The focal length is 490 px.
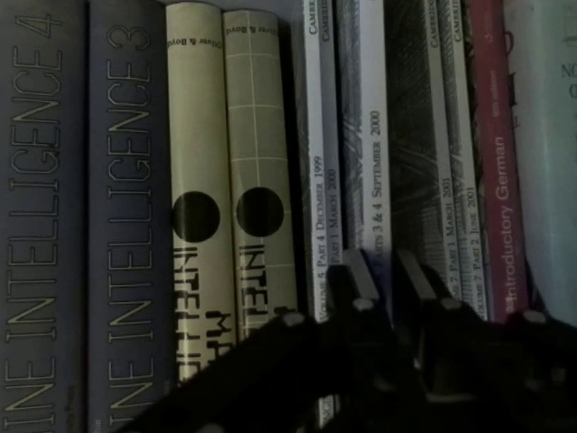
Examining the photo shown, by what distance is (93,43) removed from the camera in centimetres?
22.0

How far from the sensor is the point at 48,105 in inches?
8.32

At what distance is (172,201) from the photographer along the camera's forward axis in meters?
0.22

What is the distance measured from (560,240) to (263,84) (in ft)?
0.48

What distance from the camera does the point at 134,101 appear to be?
220 millimetres

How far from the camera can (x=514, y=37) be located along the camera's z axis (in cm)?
20.1

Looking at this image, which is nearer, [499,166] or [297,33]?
[499,166]

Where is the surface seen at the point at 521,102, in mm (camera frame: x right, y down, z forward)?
(95, -46, 199)

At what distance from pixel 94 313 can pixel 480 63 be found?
19.3cm

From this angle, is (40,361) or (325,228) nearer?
(325,228)

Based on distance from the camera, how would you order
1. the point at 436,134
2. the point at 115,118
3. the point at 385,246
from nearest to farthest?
the point at 385,246 → the point at 436,134 → the point at 115,118

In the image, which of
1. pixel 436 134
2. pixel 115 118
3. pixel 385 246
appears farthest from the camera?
pixel 115 118

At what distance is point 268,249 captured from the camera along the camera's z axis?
22.8 centimetres

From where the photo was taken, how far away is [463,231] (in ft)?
0.63

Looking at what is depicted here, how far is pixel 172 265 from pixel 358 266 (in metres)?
0.10

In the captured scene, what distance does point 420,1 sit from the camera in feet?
0.66

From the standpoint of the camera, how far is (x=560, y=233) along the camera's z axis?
19.1 cm

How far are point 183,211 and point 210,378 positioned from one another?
0.13 m

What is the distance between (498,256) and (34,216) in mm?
192

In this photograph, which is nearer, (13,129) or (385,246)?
(385,246)

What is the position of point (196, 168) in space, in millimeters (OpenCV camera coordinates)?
(-43, -22, 225)

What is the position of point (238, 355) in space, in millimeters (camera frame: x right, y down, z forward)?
(-11, 31, 108)

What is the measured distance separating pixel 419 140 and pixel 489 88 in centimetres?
3.4
